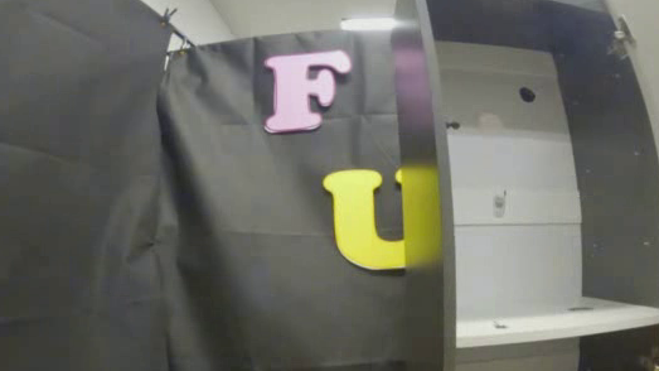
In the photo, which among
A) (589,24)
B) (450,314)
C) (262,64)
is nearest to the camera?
(450,314)

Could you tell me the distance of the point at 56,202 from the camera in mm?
760

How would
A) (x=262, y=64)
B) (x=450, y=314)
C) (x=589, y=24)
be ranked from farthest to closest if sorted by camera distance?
(x=262, y=64) > (x=589, y=24) > (x=450, y=314)

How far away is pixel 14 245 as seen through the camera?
24.31 inches

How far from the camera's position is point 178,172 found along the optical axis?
1164mm

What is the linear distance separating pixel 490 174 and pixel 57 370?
1.018m

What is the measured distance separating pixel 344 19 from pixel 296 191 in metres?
2.759

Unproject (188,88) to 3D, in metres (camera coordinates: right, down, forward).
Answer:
(-0.497, -0.406, 1.350)

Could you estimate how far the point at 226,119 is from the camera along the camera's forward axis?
4.211 ft

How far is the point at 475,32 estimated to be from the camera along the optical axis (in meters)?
0.776

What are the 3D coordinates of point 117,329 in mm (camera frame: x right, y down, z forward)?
(-527, 383, 833)

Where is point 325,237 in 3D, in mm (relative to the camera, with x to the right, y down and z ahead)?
(-10, 160, 1078)

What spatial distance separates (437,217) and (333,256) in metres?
0.595

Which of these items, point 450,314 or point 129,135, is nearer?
point 450,314

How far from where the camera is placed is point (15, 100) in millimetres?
666

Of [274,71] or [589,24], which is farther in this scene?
[274,71]

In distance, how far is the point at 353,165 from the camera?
3.907 ft

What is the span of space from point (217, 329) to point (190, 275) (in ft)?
0.608

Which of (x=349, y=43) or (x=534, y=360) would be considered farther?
(x=349, y=43)

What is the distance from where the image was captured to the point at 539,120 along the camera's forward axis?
2.609 feet

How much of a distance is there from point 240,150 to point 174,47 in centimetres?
80.0

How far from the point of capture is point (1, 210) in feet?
1.976

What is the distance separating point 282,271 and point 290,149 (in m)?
0.421
